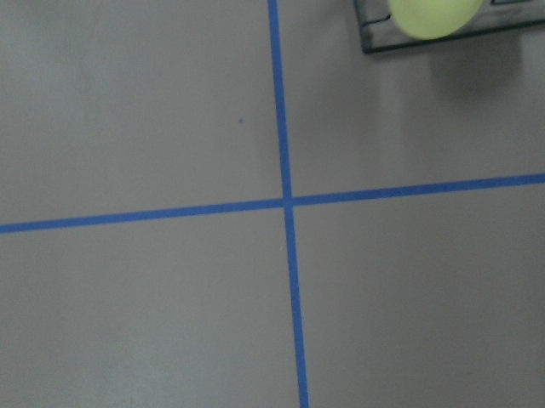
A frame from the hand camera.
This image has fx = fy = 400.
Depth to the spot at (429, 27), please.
32.2 cm
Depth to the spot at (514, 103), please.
40.1 cm
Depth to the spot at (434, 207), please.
41.2 cm
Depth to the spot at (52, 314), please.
45.6 cm
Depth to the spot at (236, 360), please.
43.8 cm
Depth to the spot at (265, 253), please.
43.0 cm
